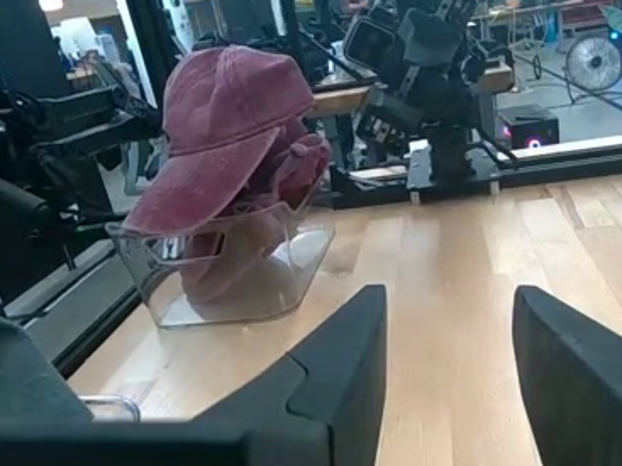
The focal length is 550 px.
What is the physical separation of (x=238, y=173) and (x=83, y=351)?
0.24 metres

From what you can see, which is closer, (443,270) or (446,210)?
(443,270)

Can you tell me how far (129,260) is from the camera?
544mm

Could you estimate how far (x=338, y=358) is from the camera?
0.07 m

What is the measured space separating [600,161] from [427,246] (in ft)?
0.96

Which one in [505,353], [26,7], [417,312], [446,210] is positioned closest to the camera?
[505,353]

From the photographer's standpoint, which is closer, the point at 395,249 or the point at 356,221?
the point at 395,249

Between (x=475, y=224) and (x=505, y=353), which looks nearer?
(x=505, y=353)

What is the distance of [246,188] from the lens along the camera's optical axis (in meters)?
0.51

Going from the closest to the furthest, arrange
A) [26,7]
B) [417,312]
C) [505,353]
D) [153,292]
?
[505,353]
[417,312]
[153,292]
[26,7]

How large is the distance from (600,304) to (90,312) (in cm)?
50.7

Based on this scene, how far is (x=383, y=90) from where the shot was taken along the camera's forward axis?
59.0 centimetres

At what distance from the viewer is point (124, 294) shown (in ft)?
2.13

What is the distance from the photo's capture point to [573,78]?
366.8 cm

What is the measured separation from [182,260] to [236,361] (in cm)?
10.9

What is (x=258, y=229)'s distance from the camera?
1.655 feet

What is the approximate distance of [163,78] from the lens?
760mm

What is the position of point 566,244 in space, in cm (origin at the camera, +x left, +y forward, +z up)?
(-26.1, 52.8, -1.2)

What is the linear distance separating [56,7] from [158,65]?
3196 mm

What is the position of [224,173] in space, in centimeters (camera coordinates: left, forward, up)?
(6.8, 46.6, 4.9)

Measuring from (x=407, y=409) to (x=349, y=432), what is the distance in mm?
309

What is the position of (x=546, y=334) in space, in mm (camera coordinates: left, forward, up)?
(-37, 82, -16)

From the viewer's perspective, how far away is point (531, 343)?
9.0 centimetres
